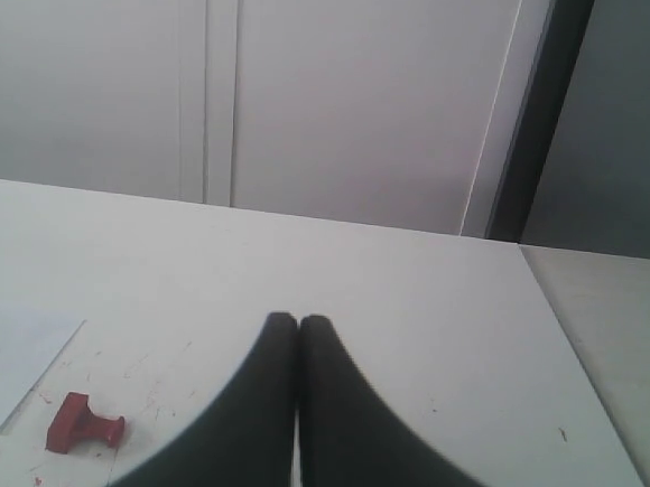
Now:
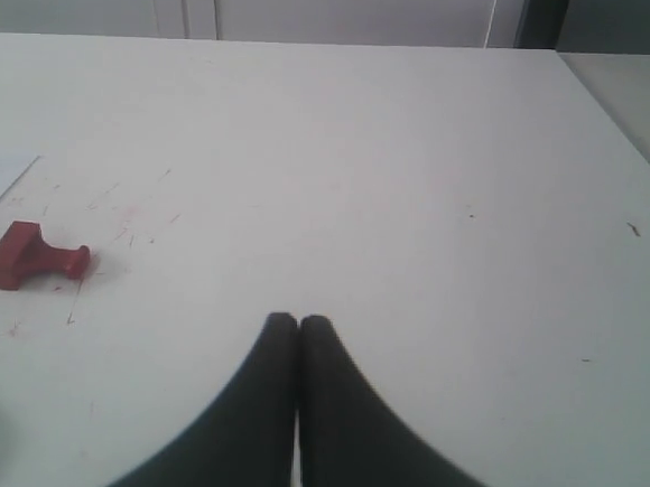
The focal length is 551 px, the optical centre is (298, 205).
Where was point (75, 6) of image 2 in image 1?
[112, 149]
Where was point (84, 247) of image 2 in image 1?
[122, 418]
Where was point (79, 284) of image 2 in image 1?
[115, 452]
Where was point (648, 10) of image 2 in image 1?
[605, 199]
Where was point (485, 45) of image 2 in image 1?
[466, 212]
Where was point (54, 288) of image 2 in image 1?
[95, 454]
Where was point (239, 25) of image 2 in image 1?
[252, 176]
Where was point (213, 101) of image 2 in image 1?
[229, 273]
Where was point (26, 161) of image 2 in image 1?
[74, 325]
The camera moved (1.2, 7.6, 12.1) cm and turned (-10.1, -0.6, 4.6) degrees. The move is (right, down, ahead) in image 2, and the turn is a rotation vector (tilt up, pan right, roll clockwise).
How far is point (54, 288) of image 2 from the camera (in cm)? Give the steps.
In image 1: (95, 454)
Lens distortion: small
With the camera's turn undone = (95, 454) rotated by (10.1, 0.6, -4.6) degrees = (129, 358)
Shift in x = 129 - 54 = 75 px
Pixels from centre = 129 - 298 = -169 px
Depth = (focal length × move right - pixels from centre × move ahead) / shift = (551 × 1.2 - (-169) × 12.1) / 75 = (661.2 - (-2044.9)) / 75 = 2706.1 / 75 = 36.1 cm
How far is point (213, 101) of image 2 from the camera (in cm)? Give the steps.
In image 1: (229, 273)
Lens distortion: small
With the camera's turn undone = (229, 273) rotated by (10.1, 0.6, -4.6) degrees = (237, 181)
Shift in y = 181 - 101 = 80 px
Pixels from centre = 181 - 205 = -24 px
Depth = (focal length × move down - pixels from centre × move ahead) / shift = (551 × 7.6 - (-24) × 12.1) / 80 = (4187.6 - (-290.4)) / 80 = 4478 / 80 = 56.0 cm
